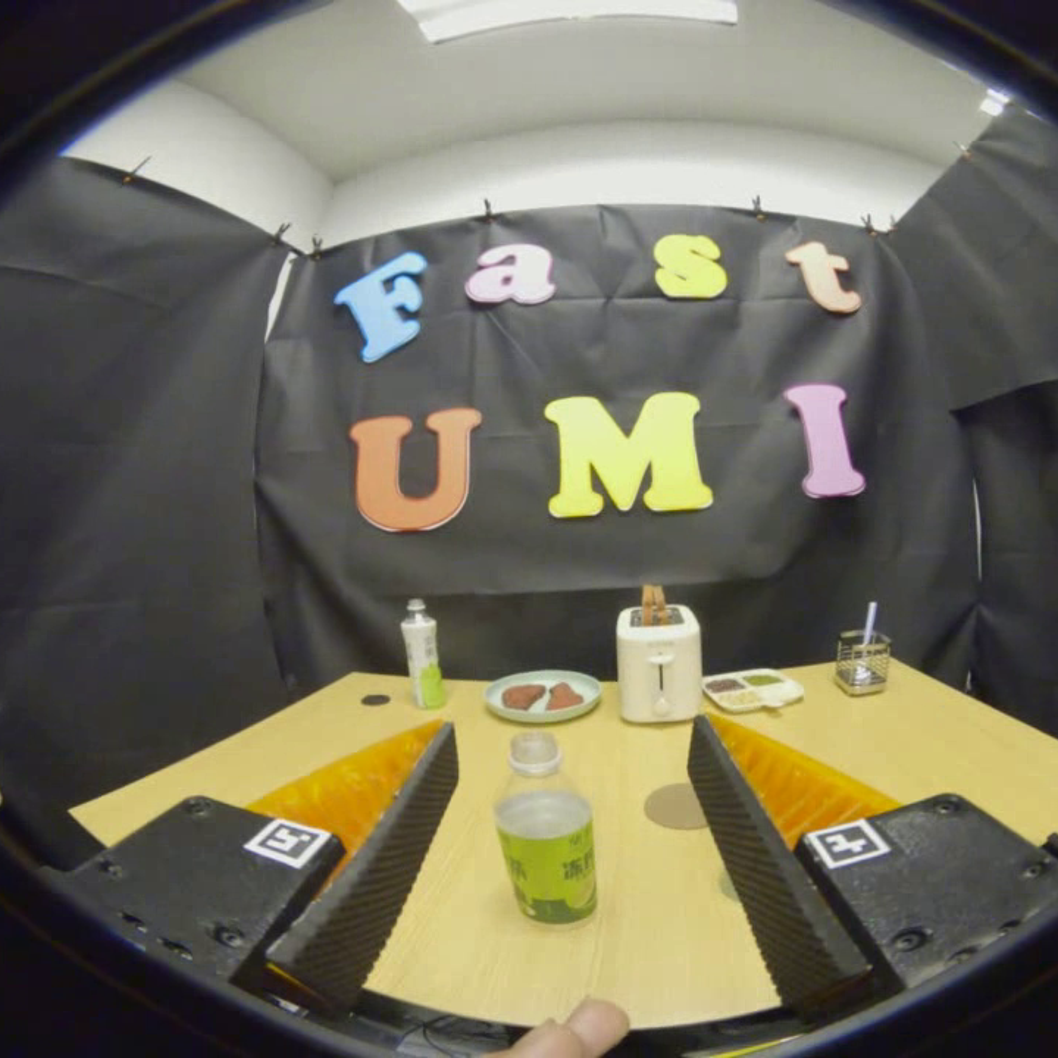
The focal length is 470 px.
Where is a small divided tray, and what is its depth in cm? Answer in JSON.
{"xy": [753, 689], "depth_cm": 71.1}
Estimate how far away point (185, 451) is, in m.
0.718
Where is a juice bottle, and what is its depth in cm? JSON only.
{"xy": [545, 832], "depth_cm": 21.4}
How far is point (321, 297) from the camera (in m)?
1.013
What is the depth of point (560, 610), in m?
0.962
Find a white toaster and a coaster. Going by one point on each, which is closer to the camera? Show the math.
White toaster: at (659, 664), depth ~ 64.9 cm
Coaster: at (676, 805), depth ~ 40.8 cm
Comparison: 40.8 < 64.9
Closer to the camera: coaster
